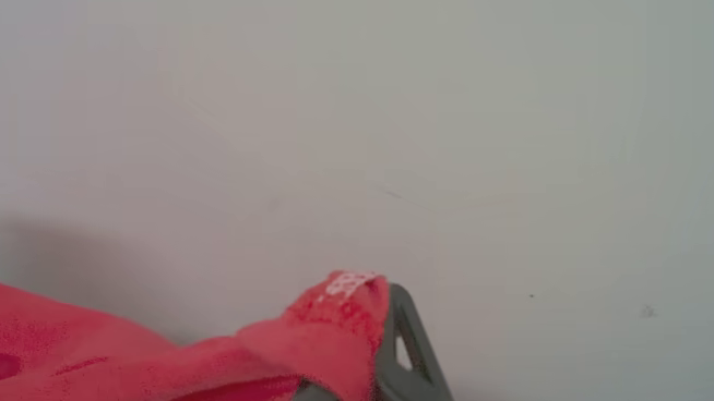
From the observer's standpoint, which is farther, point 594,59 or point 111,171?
point 111,171

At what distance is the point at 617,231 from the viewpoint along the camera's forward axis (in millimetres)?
230

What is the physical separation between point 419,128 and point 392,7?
0.158 ft

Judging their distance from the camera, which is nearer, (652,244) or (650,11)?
(650,11)

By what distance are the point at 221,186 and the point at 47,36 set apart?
10.3cm

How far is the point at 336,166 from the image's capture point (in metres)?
0.23

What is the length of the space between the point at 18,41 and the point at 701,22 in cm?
28.4

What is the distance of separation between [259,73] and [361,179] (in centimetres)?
6.1

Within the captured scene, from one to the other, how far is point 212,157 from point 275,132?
36 mm

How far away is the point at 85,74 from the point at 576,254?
0.24m

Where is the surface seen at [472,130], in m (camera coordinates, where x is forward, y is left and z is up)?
(0.209, -0.045, 0.027)

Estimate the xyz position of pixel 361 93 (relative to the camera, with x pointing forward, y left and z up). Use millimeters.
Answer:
(207, -2, 41)

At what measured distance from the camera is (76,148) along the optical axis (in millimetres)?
264

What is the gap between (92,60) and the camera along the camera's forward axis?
0.23 meters

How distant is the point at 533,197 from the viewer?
0.737ft

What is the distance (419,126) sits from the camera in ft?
0.70

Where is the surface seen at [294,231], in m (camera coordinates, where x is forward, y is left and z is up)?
(0.262, 0.031, -0.015)

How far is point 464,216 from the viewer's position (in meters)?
0.24

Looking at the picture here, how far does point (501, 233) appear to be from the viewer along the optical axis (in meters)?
0.24

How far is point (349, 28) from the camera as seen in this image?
0.633 ft
